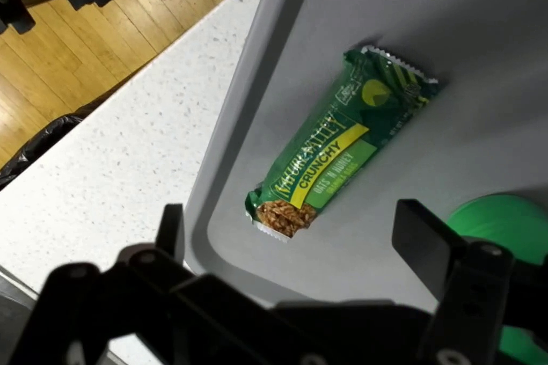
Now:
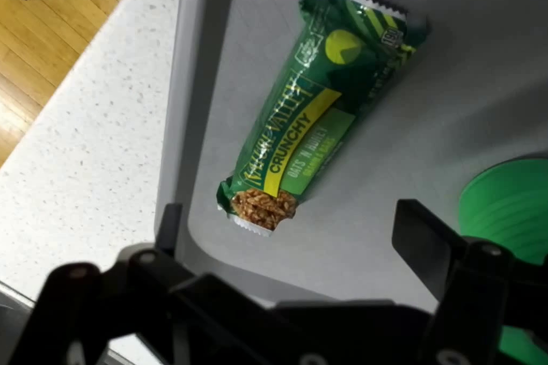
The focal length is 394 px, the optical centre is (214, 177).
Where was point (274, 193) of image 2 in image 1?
[299, 205]
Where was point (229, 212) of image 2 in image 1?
[254, 219]
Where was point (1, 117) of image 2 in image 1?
out of view
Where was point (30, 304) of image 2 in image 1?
[32, 294]
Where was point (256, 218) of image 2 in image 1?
[277, 225]
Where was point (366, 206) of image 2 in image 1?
[369, 224]
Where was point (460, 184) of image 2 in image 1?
[449, 211]
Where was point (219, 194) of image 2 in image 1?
[247, 202]
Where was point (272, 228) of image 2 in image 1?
[290, 236]
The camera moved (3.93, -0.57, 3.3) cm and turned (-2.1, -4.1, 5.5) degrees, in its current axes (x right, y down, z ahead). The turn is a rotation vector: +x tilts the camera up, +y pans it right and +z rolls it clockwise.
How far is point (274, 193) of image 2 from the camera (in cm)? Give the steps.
In image 1: (299, 205)
Lens distortion: small
With the camera's turn undone = (299, 205) rotated by (2.1, 4.1, -5.5) degrees = (330, 181)
Parallax in x = 330 - 274 = 56 px
Pixels from centre = 330 - 214 = 116 px
Depth = (focal length * move right - pixels from centre * move ahead) / parallax = (394 * 3.93 - 116 * 3.3) / 56 = (1548.42 - 382.8) / 56 = 1165.62 / 56 = 20.8 cm
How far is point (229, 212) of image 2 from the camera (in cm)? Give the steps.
In image 1: (254, 219)
Lens distortion: small
With the camera's turn undone = (254, 219) rotated by (2.1, 4.1, -5.5) degrees = (286, 199)
Parallax in x = 286 - 229 = 57 px
Pixels from centre = 286 - 214 = 72 px
Depth = (focal length * move right - pixels from centre * move ahead) / parallax = (394 * 3.93 - 72 * 3.3) / 57 = (1548.42 - 237.6) / 57 = 1310.82 / 57 = 23.0 cm
